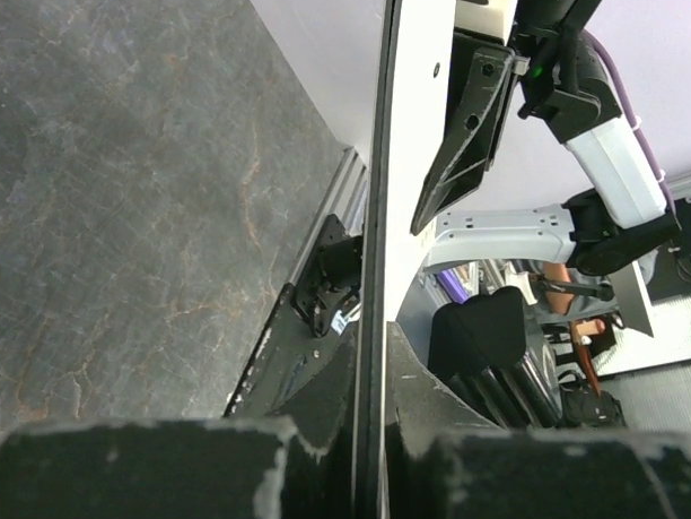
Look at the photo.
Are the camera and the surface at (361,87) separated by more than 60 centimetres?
Yep
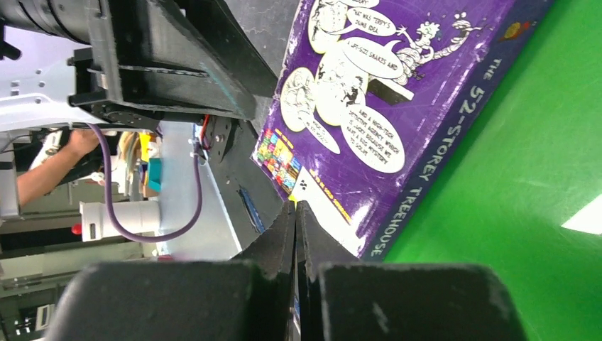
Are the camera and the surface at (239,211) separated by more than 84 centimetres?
Nope
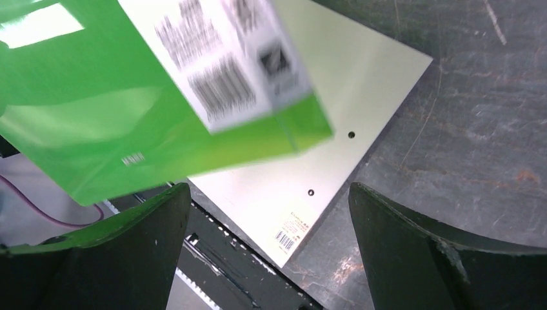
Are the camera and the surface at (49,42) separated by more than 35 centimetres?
Nope
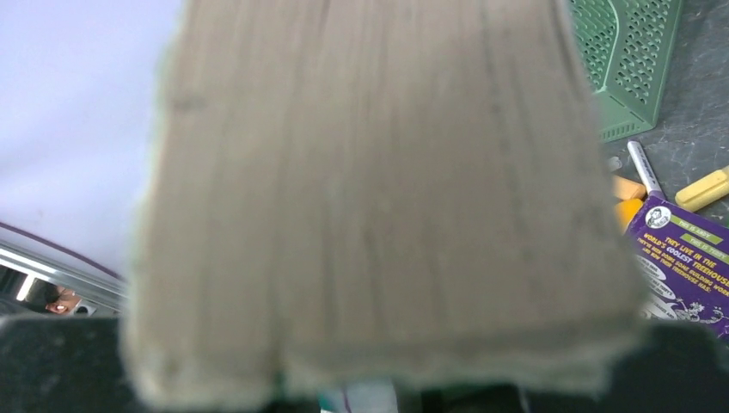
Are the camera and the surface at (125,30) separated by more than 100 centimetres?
Nope
